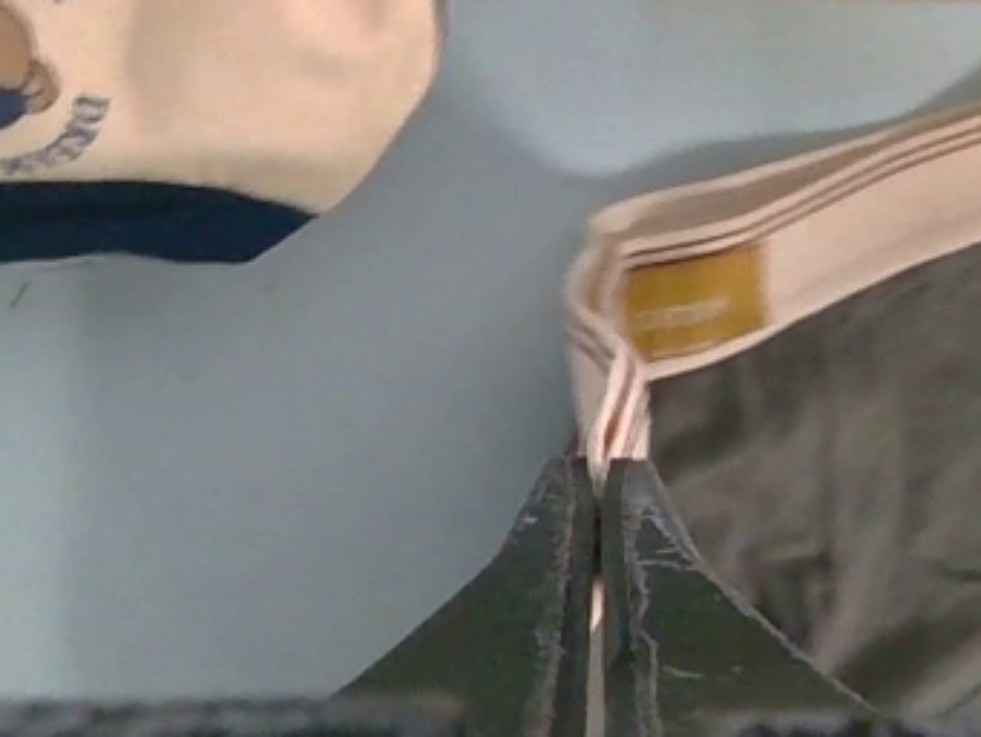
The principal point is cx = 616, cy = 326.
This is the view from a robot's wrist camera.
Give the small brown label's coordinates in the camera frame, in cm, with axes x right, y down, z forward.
(2.0, -0.6, 29.8)
